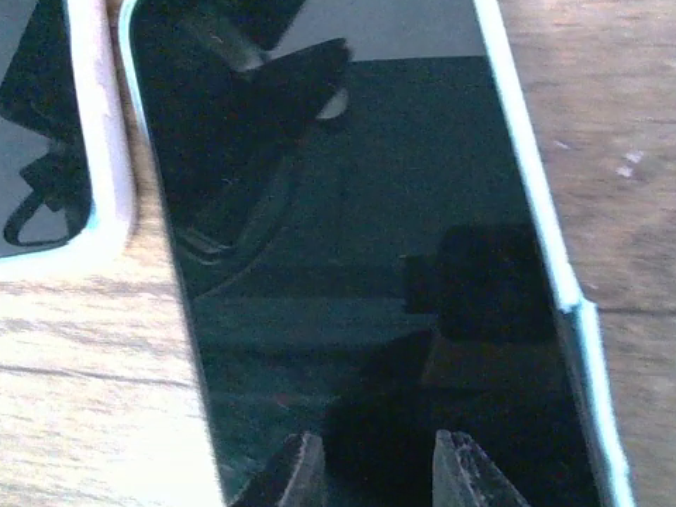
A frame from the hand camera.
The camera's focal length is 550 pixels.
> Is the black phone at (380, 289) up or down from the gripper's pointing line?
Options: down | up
up
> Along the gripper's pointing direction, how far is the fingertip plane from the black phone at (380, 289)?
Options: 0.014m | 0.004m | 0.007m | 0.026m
0.026m
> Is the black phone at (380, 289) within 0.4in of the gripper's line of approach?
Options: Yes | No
No
